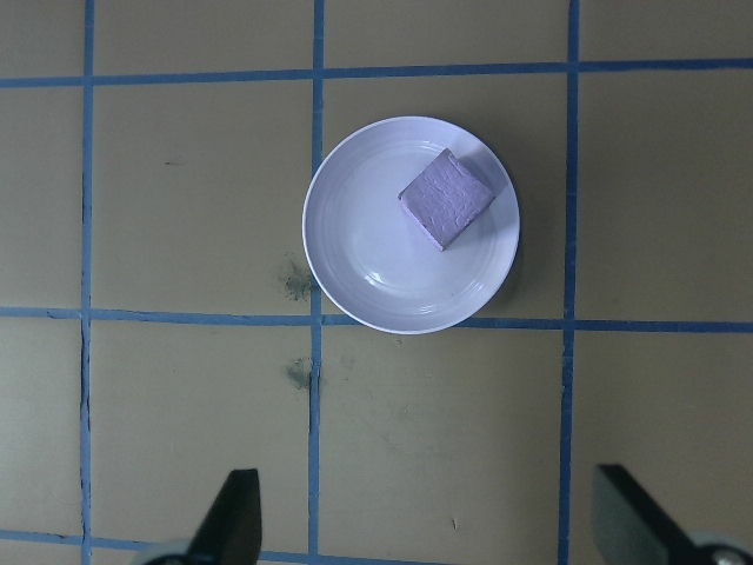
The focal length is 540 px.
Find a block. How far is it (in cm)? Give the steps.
Location: (446, 198)
Edges: (420, 174), (470, 224)
Size in pixels = √((470 − 420)² + (224 − 174)²) = 71 px
Physical size ≈ 5.9 cm
Distance = focal length × physical size ÷ size in pixels = 540 × 5.9 ÷ 71 = 44.9 cm
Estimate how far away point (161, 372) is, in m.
0.551
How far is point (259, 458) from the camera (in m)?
0.542
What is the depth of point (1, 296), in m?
0.569
